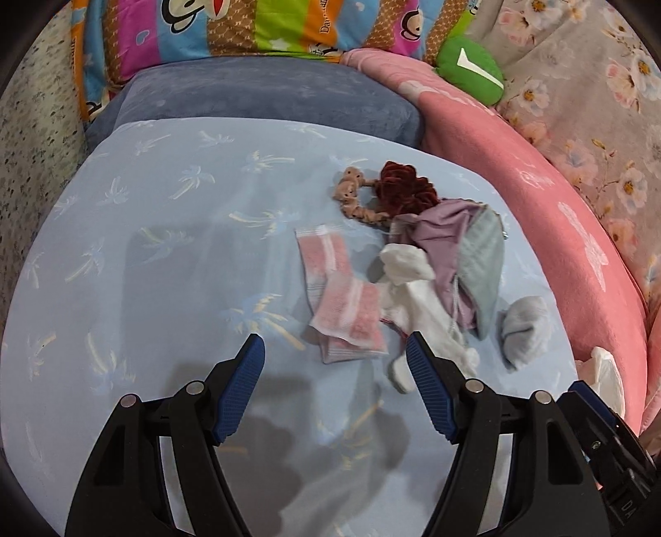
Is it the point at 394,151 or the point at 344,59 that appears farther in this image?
the point at 344,59

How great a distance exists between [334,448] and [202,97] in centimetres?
49.4

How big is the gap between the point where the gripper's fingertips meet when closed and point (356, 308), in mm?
33

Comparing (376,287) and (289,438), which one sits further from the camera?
(376,287)

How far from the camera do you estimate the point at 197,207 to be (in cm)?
19.2

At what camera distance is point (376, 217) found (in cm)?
22.4

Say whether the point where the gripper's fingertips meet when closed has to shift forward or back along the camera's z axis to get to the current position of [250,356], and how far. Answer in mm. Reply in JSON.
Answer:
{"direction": "back", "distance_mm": 34}

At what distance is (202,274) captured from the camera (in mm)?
162

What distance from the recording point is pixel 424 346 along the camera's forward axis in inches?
3.96

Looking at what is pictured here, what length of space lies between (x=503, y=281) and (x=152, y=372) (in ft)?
1.117

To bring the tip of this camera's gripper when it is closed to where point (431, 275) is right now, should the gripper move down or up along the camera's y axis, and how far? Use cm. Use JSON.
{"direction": "up", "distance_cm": 3.1}

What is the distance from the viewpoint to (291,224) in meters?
0.207

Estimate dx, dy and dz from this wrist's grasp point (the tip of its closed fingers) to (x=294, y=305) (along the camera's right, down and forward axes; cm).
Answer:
(-2.8, -1.1, 3.9)

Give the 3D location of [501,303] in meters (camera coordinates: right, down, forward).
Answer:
(0.178, 0.036, 0.230)

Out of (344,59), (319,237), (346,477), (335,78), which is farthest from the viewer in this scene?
(344,59)

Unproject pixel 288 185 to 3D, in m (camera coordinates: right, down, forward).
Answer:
(-0.046, -0.081, 0.232)

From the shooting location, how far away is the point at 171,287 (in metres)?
0.150

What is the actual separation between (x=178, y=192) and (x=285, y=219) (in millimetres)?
109

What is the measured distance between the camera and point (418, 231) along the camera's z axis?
0.609 ft

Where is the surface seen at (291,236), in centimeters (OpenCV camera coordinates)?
(-3.6, -2.7, 20.0)

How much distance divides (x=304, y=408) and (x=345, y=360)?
1.65 inches

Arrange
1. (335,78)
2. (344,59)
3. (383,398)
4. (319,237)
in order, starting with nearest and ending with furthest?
(383,398), (319,237), (335,78), (344,59)

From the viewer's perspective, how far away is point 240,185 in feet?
0.713

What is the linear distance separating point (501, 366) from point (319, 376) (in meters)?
0.170

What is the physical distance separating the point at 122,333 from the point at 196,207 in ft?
0.402

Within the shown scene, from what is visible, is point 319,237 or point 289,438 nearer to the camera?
point 289,438

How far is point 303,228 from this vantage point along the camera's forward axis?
0.681ft
